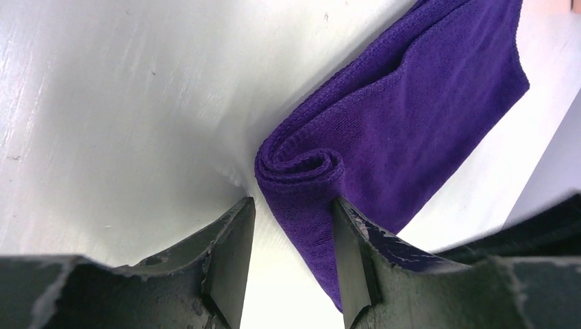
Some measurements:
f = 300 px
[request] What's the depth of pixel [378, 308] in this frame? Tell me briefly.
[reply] Estimated at 0.067 m.
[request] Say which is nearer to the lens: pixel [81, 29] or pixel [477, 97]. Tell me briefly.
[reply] Pixel [81, 29], by the look of it.
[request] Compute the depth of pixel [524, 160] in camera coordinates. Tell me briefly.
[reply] Looks like 0.508 m.
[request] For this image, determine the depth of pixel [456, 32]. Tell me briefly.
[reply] 0.186 m or so.
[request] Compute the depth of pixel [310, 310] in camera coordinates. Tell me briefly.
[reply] Close to 0.233 m.
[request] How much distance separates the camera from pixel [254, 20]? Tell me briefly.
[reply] Pixel [254, 20] sits about 0.116 m away.
